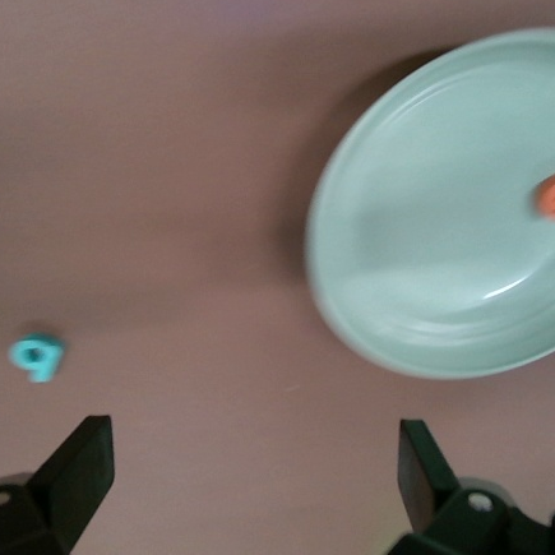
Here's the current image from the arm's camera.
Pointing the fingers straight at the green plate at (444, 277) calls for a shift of 104 mm right and 28 mm up.
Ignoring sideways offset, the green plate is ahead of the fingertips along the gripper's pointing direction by 138 mm.
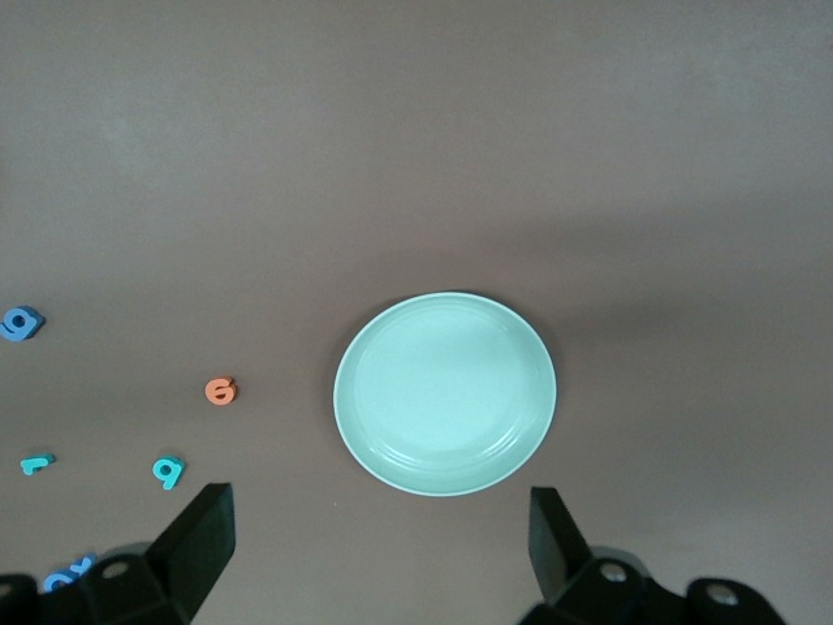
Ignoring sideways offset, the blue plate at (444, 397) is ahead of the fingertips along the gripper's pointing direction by 302 mm.
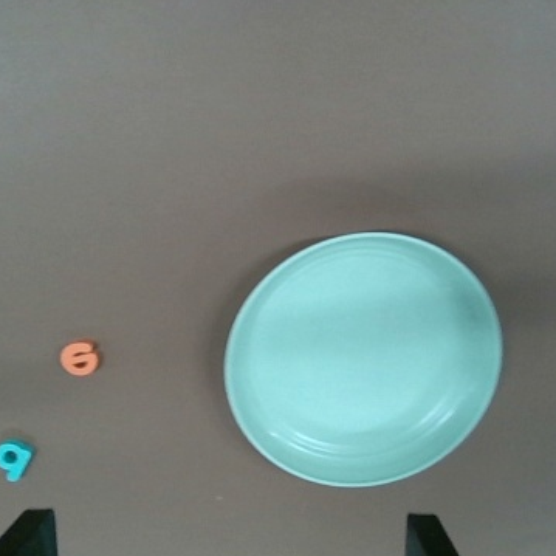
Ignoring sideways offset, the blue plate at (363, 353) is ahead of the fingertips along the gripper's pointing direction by 284 mm.
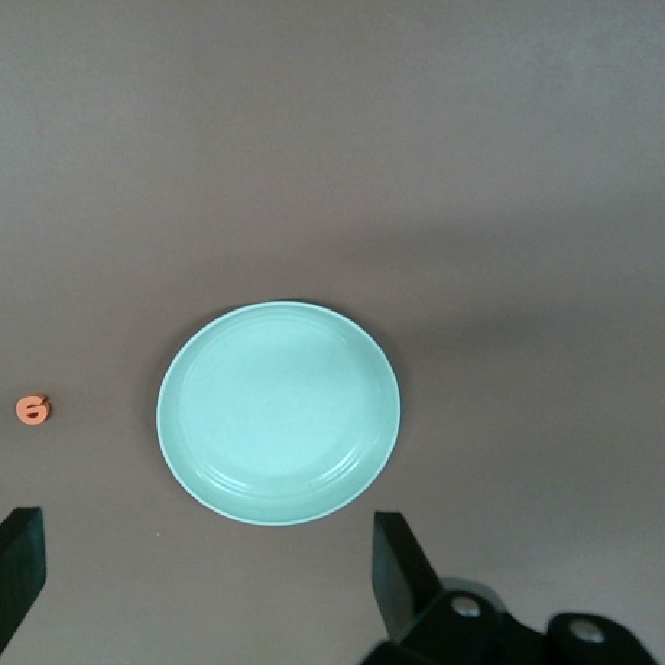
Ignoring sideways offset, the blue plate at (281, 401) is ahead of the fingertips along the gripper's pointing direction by 305 mm.
